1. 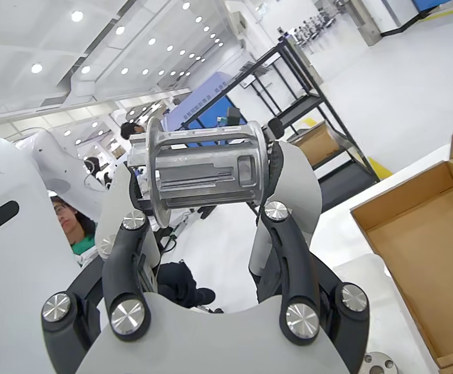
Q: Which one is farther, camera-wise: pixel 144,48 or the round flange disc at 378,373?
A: Pixel 144,48.
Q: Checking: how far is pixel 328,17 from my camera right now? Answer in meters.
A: Approx. 4.42 m.
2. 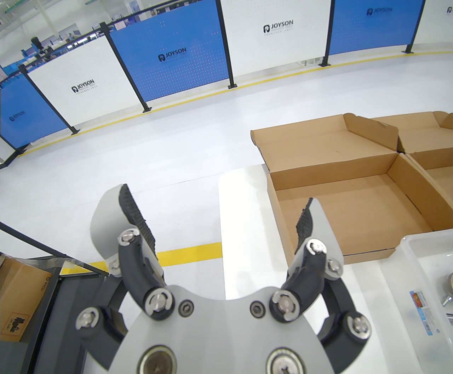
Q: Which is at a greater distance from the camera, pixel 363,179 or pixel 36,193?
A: Pixel 36,193.
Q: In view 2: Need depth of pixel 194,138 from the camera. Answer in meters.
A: Approx. 1.85 m.
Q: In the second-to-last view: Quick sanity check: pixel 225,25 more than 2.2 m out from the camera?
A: Yes.
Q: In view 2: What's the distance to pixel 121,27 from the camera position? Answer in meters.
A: Approx. 1.91 m.
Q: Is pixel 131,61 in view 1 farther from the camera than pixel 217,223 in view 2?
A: Yes.
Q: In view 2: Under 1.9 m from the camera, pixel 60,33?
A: No.
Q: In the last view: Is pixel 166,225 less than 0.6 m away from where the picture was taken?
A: No.
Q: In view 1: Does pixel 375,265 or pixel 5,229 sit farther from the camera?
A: Pixel 375,265.
